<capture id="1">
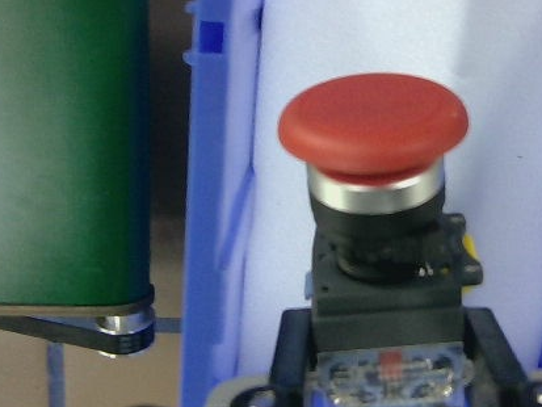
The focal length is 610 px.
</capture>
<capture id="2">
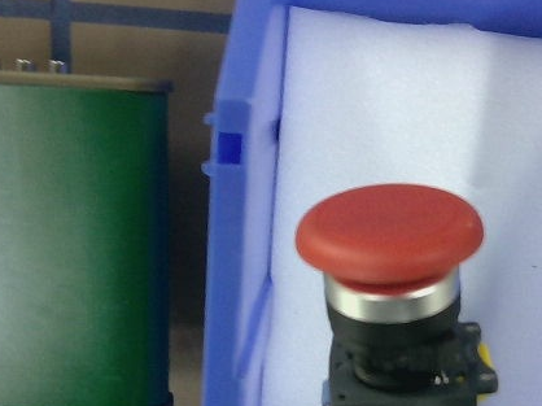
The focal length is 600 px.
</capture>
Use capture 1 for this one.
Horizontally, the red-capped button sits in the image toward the right.
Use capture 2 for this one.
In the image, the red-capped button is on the right.
